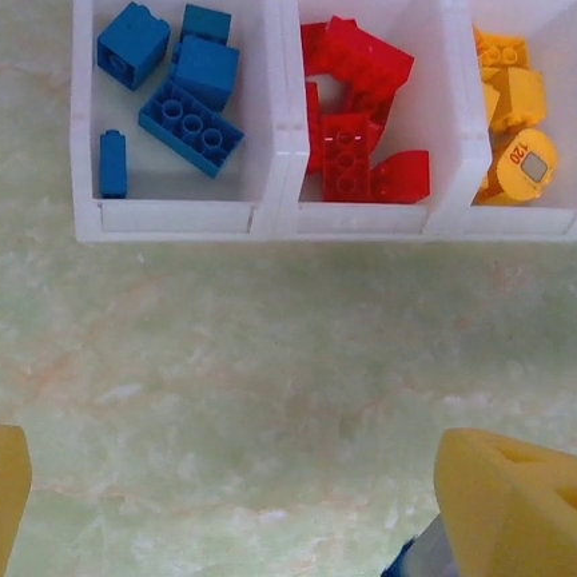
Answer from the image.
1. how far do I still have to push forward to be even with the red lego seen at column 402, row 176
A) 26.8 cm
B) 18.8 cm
A
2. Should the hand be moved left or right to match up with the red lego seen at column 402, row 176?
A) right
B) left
A
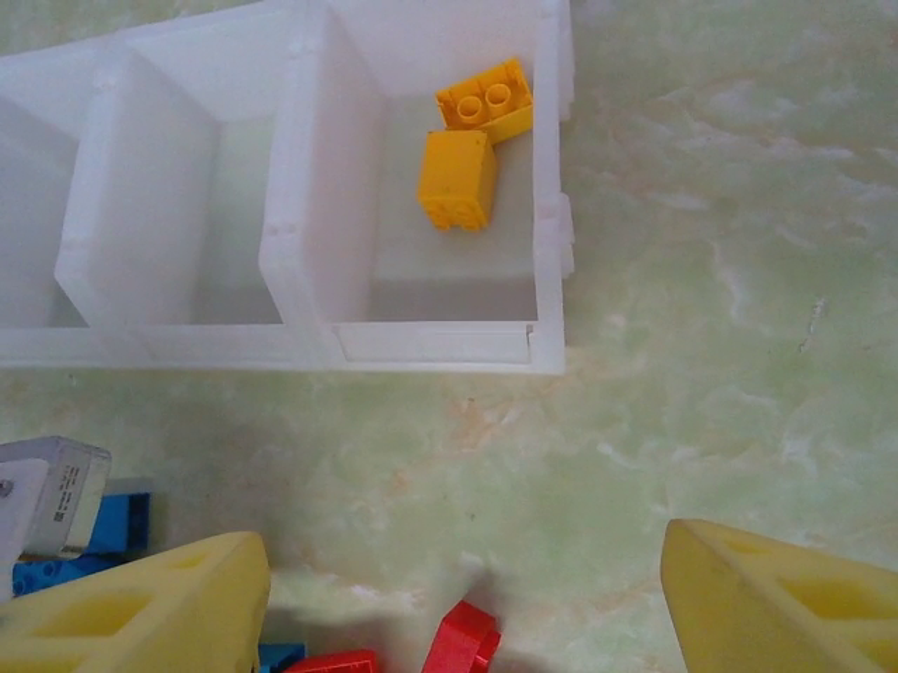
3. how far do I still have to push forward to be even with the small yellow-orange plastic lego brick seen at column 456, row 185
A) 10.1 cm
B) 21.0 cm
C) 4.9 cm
B
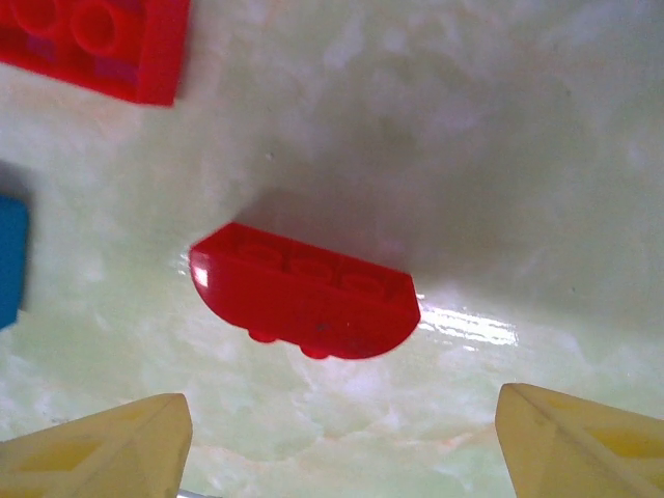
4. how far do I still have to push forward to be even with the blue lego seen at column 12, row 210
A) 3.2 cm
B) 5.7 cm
B
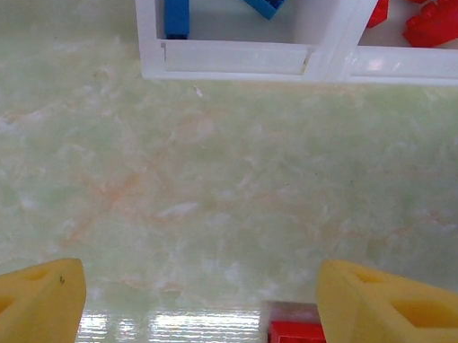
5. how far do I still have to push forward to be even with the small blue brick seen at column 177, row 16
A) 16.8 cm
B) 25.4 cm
A
